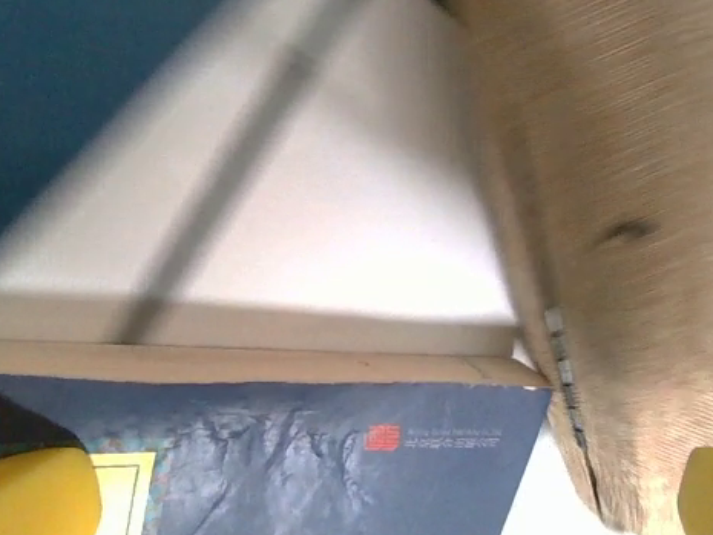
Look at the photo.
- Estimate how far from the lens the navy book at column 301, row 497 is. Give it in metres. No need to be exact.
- It's about 0.11 m away.
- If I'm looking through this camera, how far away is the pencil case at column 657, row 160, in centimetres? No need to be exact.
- Around 9 cm.
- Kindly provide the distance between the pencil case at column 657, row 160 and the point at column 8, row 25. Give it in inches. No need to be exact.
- ~4 in
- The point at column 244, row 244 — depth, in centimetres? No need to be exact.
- Depth: 10 cm.
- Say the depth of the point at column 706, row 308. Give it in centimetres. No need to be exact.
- Roughly 10 cm.
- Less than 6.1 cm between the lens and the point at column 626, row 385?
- no
